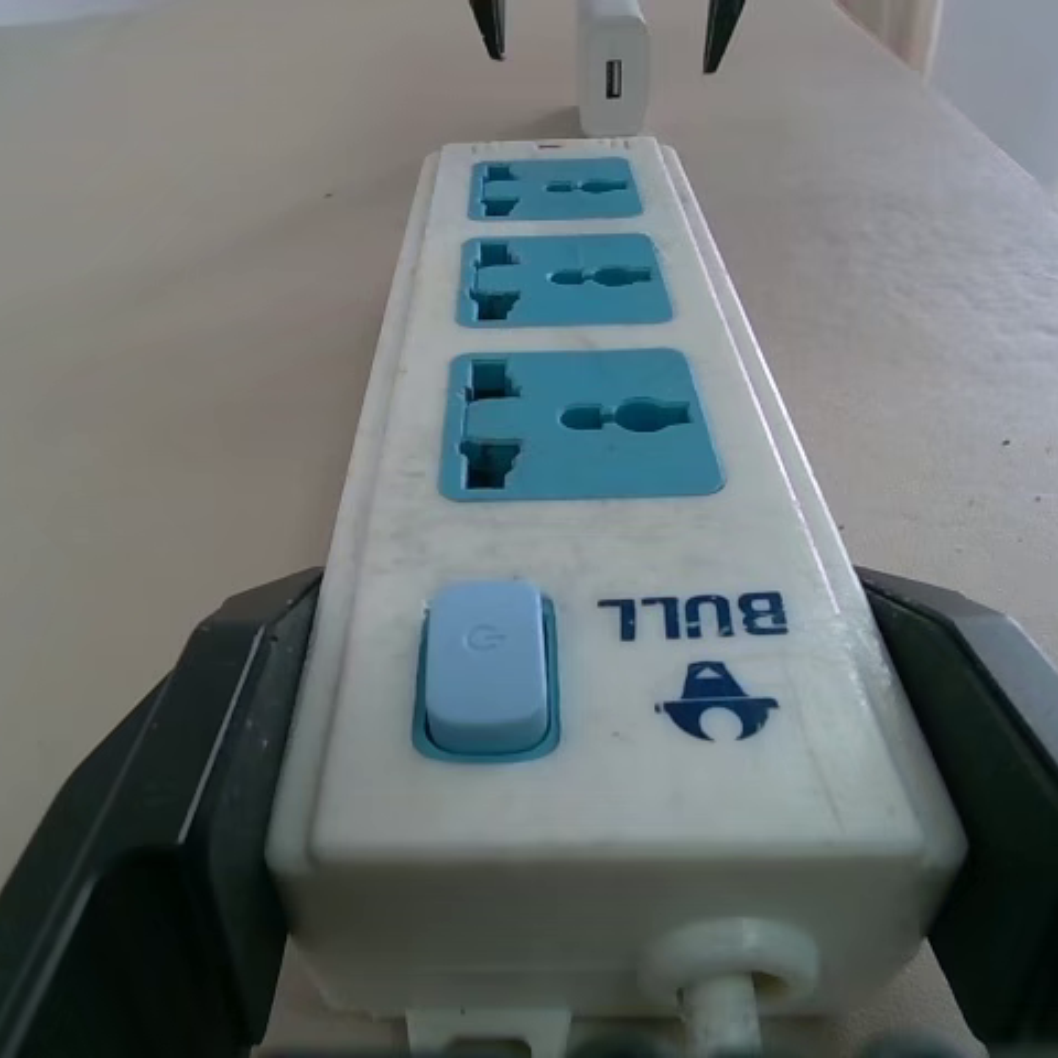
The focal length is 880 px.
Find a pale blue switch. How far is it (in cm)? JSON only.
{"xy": [483, 673], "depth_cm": 7.4}
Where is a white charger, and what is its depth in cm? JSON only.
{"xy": [611, 56], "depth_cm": 28.0}
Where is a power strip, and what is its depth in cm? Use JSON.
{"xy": [611, 770], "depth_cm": 7.0}
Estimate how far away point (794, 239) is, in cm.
21.6
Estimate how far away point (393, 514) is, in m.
0.096
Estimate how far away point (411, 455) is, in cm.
10.5
